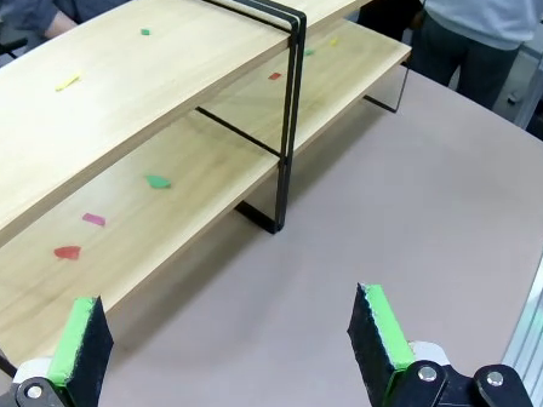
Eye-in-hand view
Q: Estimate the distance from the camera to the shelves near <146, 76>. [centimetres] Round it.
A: 36 centimetres
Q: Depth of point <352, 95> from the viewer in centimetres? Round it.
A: 66 centimetres
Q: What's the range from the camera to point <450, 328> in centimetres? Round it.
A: 59 centimetres
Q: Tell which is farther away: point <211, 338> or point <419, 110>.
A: Point <419, 110>
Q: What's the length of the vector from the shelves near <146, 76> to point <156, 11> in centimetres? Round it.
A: 14 centimetres
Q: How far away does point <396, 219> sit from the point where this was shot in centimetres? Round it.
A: 72 centimetres
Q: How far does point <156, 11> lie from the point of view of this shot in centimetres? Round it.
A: 45 centimetres
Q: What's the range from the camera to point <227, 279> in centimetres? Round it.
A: 63 centimetres
